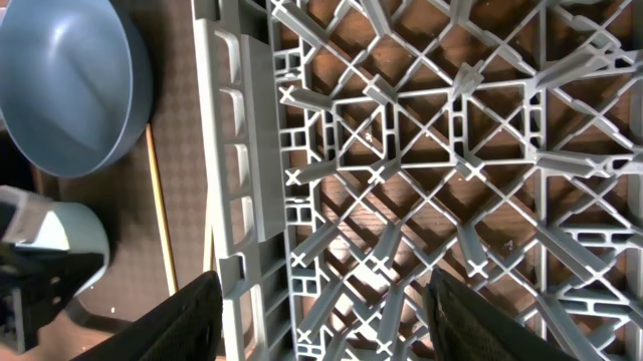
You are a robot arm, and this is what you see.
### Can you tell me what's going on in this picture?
A metal lattice rack with a pale slotted holder along its side sits on a brown surface, next to a blue bowl, thin light-coloured sticks and a white object by a dark gripper-like part.

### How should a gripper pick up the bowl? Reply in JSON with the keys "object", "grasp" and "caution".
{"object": "bowl", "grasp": "pinch the rim with one finger inside and one outside", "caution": "lift it gently and avoid knocking the nearby rack"}

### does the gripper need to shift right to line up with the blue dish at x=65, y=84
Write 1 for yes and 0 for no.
0

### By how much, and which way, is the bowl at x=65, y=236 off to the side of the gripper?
263 mm to the left

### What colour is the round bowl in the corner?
Greyish blue

